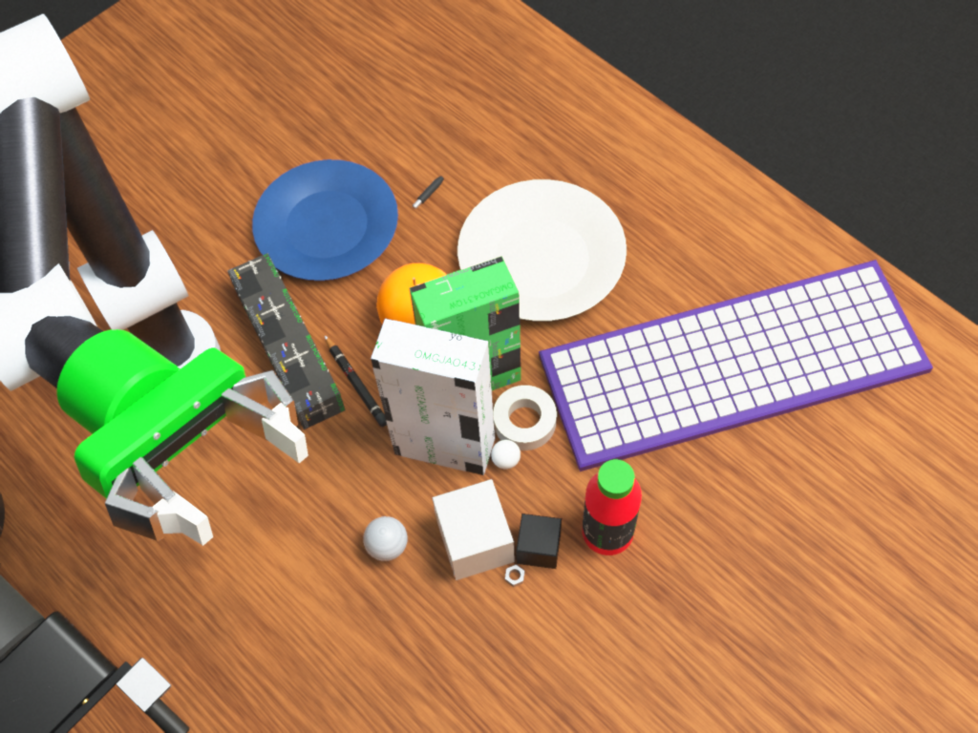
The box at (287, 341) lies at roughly 1174 mm from the camera.
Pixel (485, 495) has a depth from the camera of 1074 mm.
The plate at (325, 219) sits 1282 mm from the camera.
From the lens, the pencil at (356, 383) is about 1183 mm away.
